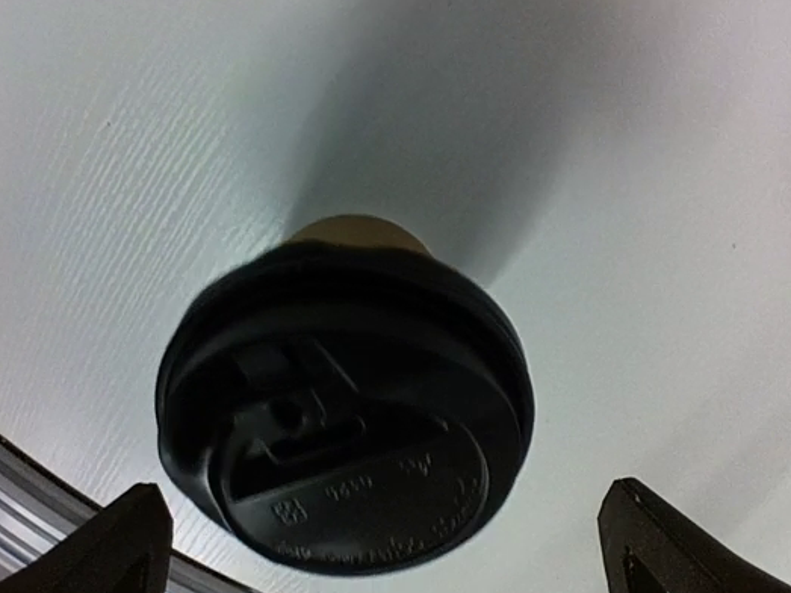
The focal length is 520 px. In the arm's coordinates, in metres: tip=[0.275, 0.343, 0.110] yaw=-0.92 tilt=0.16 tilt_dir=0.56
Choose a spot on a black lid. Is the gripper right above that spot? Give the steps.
Black lid: at (347, 400)
Spot straight below the gripper: (384, 483)
Error right in the image ~ -0.006 m
Error up in the image ~ 0.022 m
Image right, in the arm's axes = (cos(yaw), sin(yaw)) = (cos(-0.92), sin(-0.92)) = (0.606, -0.796)
Image up, in the arm's axes = (-sin(yaw), cos(yaw)) = (0.796, 0.606)
Move = error right * image right + error up * image up = -0.006 * (0.606, -0.796) + 0.022 * (0.796, 0.606) = (0.014, 0.018) m
New position = tip + move = (0.275, 0.343) + (0.014, 0.018) = (0.289, 0.361) m
Length of the move = sqrt(0.014**2 + 0.018**2) = 0.023 m
Lined up (within 0.02 m)? 0.023 >= 0.02, so no
